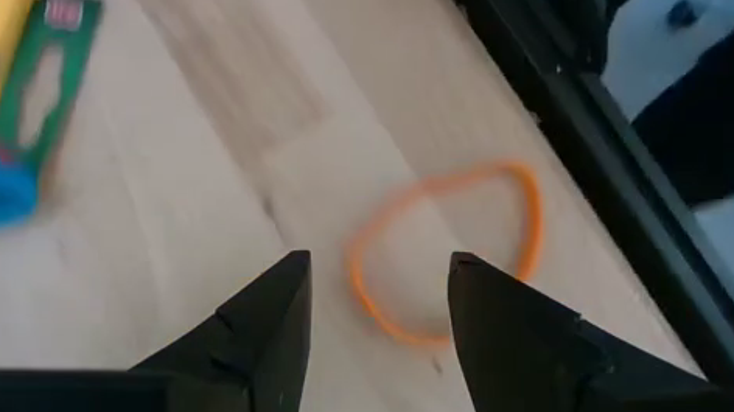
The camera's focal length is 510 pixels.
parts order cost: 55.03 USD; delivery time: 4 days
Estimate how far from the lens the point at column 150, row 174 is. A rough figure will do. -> It's roughly 0.14 meters from the lens.
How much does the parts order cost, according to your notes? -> The parts order costs 55.03 USD.
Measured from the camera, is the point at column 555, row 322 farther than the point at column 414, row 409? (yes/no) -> No
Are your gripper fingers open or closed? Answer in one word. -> Open
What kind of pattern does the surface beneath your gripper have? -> Pale wood grain
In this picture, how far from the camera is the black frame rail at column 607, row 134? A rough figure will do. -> Looks like 0.18 meters.
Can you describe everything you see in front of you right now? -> I'm looking down at a light wooden surface with an orange loop lying on it, between the tips of my two black gripper fingers. A dark rail runs diagonally along the right side, and part of a green object with yellow and blue pieces beside it shows at the left edge. The picture is somewhat blurry.
